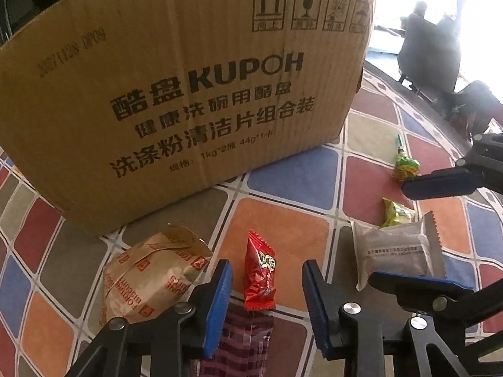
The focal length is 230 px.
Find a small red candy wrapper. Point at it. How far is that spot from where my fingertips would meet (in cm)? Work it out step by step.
Where the fingertips would meet: pixel (266, 267), depth ~ 13.1 cm
Small red candy wrapper: pixel (259, 275), depth ~ 11.6 cm
Ahead = object depth - fingertip depth = 11.6 - 13.1 = -1.5 cm
Right of the fingertips ~ -0.3 cm
Down from the fingertips ~ 0.0 cm
Straight-line distance = sqrt(ahead**2 + right**2 + down**2) = sqrt((-1.5)**2 + (-0.3)**2 + 0.0**2) = 1.5 cm
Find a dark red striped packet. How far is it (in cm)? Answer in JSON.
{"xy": [232, 360], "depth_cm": 10.3}
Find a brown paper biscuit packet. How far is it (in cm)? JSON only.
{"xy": [151, 278], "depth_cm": 9.0}
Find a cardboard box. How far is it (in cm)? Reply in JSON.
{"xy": [180, 104], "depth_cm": 9.6}
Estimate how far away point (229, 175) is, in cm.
16.2
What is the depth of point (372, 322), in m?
0.065
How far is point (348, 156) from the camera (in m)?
0.193
